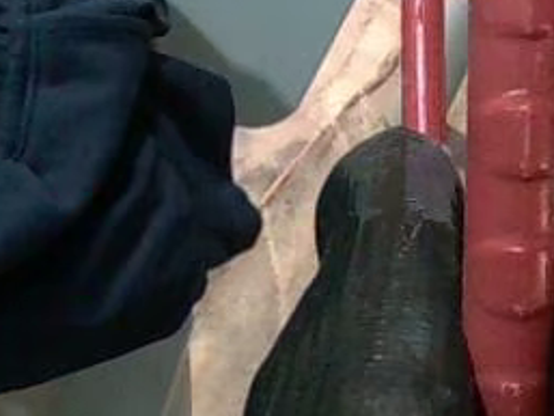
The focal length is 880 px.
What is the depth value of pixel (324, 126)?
~112.9 centimeters
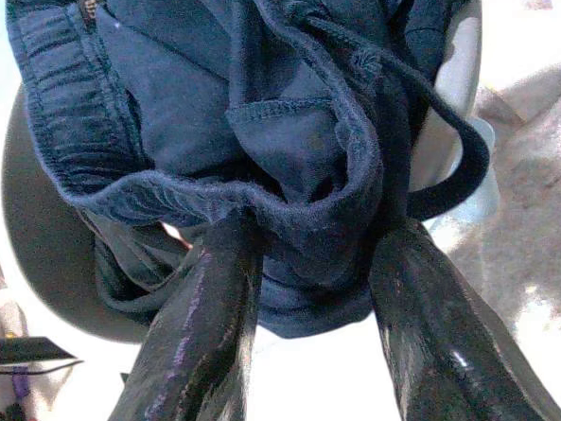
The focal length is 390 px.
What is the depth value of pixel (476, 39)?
~13.5 centimeters
